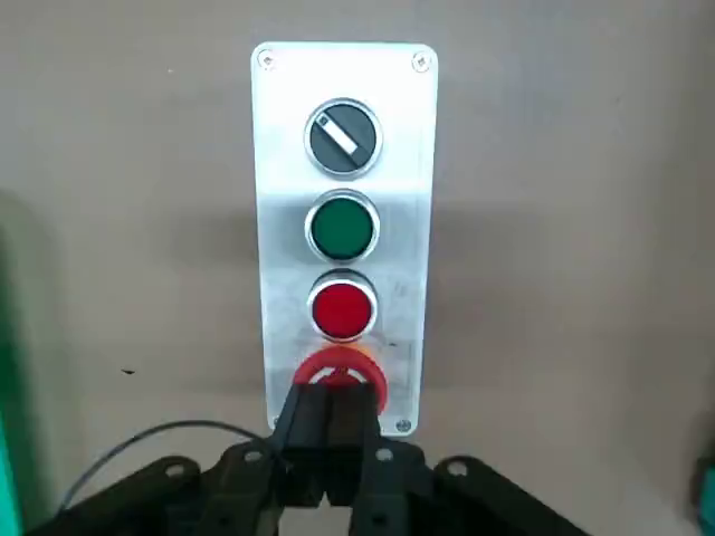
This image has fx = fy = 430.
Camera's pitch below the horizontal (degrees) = 76°
